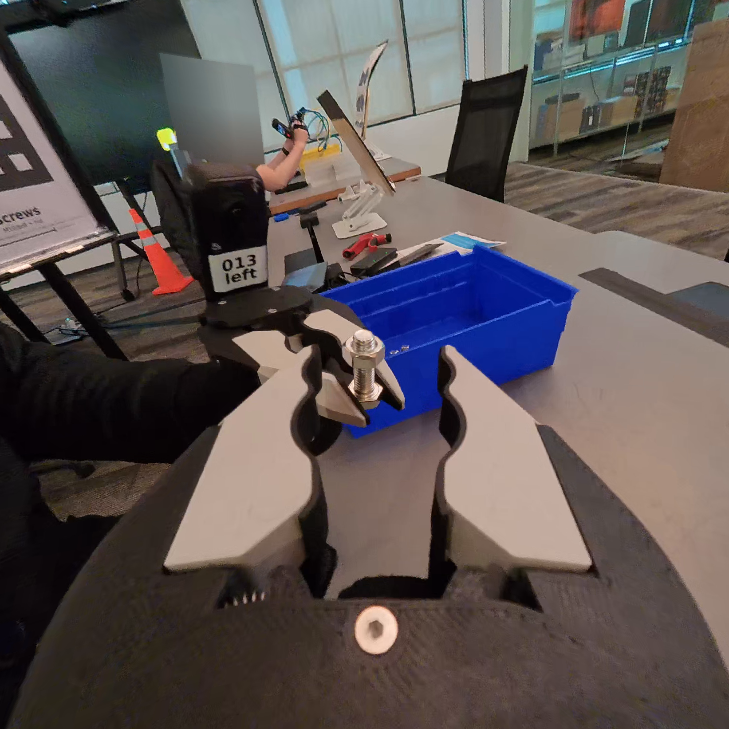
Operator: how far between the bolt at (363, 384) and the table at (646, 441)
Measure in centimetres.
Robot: 32 cm.
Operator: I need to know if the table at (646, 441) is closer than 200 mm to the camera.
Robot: No.
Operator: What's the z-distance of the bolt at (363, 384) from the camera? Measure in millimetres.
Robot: 166 mm.
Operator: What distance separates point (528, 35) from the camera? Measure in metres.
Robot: 4.15 m.
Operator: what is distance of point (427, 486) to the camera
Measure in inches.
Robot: 13 in.
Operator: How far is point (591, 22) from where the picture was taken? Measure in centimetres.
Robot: 401 cm.
